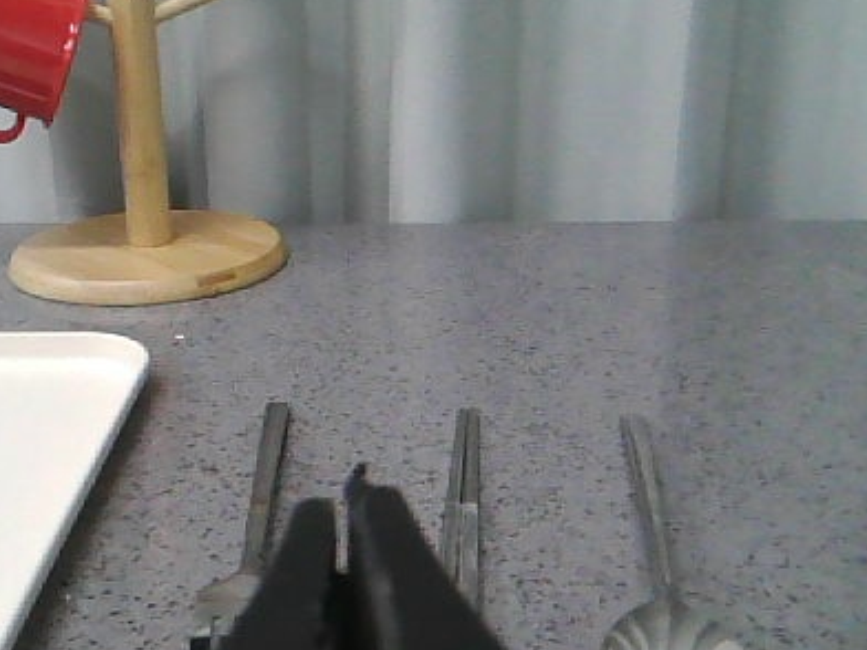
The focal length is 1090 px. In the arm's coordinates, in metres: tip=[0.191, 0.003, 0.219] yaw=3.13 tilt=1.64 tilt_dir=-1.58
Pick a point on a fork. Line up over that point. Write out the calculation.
Fork: at (266, 469)
Spot straight below the gripper: below the image
Offset right in the image ~ -0.031 m
Offset up in the image ~ 0.236 m
Image right, in the arm's axes = (cos(yaw), sin(yaw)) = (cos(3.13), sin(3.13)) = (-1.000, 0.012)
Image up, in the arm's axes = (-sin(yaw), cos(yaw)) = (-0.012, -1.000)
Move = offset right * image right + offset up * image up = -0.031 * (-1.000, 0.012) + 0.236 * (-0.012, -1.000) = (0.028, -0.236) m
Goal = tip + move = (0.191, 0.003) + (0.028, -0.236) = (0.219, -0.233) m
Distance to move = sqrt(0.028**2 + (-0.236)**2) = 0.238 m
Already lined up (within 0.02 m)? 0.238 >= 0.02, so no
